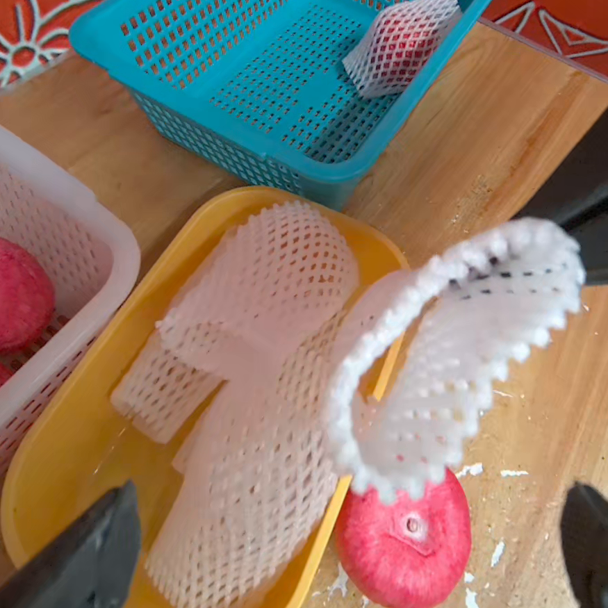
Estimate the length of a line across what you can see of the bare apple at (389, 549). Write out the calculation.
Physical size ≈ 7.7 cm
Edges: (339, 559), (471, 534)
Apparent size = √((471 - 339)² + (559 - 534)²) = 134 px
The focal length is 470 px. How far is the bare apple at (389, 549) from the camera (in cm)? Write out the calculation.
Distance = focal length × physical size / apparent size = 470 × 7.7 / 134 = 27.0 cm
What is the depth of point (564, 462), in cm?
31.7
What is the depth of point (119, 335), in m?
0.265
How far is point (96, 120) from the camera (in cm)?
45.7
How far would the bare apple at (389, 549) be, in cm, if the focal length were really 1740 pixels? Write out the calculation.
Distance = focal length × physical size / apparent size = 1740 × 7.7 / 134 = 100.0 cm
